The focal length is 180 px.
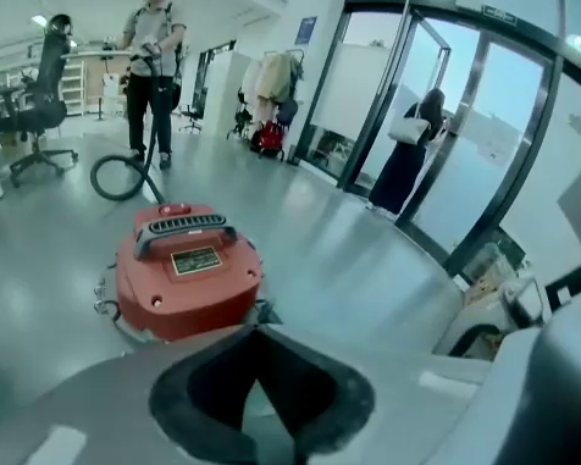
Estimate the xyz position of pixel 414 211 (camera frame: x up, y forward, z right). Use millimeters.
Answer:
(217, 1846, 1322)

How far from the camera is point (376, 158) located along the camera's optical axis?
2.011 m

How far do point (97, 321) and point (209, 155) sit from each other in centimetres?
197.8

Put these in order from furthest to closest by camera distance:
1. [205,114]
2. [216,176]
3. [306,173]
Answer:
[205,114], [306,173], [216,176]

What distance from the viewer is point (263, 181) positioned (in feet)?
5.479

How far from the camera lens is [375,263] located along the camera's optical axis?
118.4 centimetres

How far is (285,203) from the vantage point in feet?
4.693

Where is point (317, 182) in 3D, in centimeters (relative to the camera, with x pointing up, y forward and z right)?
(60.8, 223.7, 34.4)

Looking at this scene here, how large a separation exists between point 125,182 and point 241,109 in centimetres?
248.5

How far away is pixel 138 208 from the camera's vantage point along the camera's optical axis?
0.843 meters

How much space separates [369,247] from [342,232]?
0.223 metres

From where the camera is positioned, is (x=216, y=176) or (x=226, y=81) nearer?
(x=216, y=176)

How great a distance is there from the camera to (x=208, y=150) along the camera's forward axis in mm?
2030

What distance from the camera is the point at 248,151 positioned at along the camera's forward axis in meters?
2.502

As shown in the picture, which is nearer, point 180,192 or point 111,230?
point 111,230

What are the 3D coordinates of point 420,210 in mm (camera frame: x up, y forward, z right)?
(227, 1812, 1377)

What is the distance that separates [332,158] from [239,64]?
2.366 m

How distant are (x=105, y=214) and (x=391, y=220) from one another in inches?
98.29

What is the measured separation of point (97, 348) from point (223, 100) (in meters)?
3.712

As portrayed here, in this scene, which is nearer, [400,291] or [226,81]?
[400,291]

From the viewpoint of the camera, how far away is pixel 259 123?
2308 millimetres

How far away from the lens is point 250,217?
3.651ft

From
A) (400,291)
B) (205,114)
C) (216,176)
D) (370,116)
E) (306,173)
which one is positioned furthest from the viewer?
(205,114)
